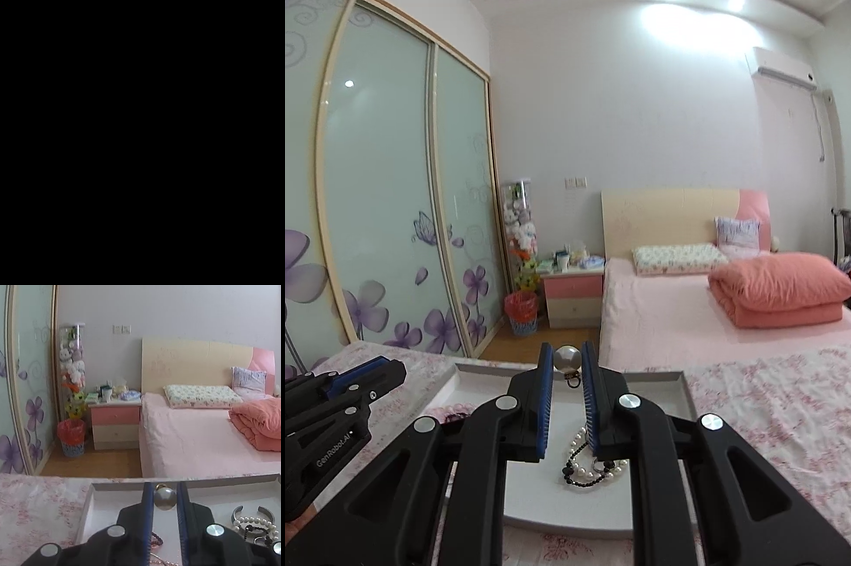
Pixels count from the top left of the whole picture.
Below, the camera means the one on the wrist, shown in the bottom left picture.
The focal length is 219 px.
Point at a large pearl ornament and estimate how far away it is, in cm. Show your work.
Pixel: (164, 499)
Endpoints: (165, 484), (165, 510)
Size in pixels = 510 - 484 = 26 px
Actual size: about 1.5 cm
Distance = focal length * actual size / size in pixels = 219 * 1.5 / 26 = 12.6 cm
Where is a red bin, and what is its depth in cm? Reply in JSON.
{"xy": [71, 437], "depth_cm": 178.3}
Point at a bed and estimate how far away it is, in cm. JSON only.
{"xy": [201, 435], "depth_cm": 134.0}
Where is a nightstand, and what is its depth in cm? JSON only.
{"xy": [114, 423], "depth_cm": 191.5}
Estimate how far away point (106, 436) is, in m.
1.957
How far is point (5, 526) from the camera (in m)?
0.242
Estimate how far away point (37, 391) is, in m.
1.585
